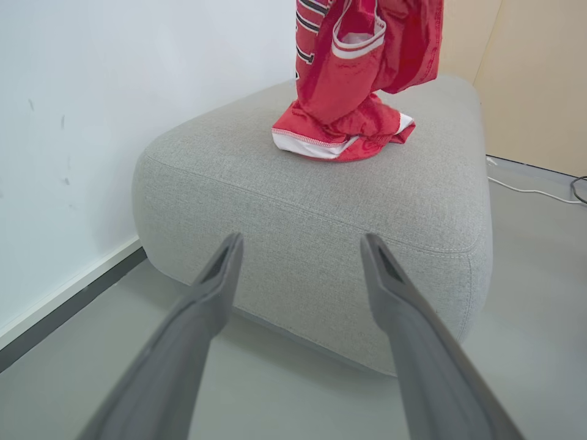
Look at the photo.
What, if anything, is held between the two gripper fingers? The gripper isn't holding anything; its fingers are open and empty.
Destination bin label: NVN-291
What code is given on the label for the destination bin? NVN-291
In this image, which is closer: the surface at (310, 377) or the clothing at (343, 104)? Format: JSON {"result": "clothing at (343, 104)"}
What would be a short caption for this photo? Red garment on a grey padded seat
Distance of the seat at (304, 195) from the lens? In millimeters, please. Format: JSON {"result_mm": 385}
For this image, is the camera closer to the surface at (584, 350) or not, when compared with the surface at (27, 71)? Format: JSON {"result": false}
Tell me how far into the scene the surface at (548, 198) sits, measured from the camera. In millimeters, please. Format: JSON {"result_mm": 1089}
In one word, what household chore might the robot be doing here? Tidying
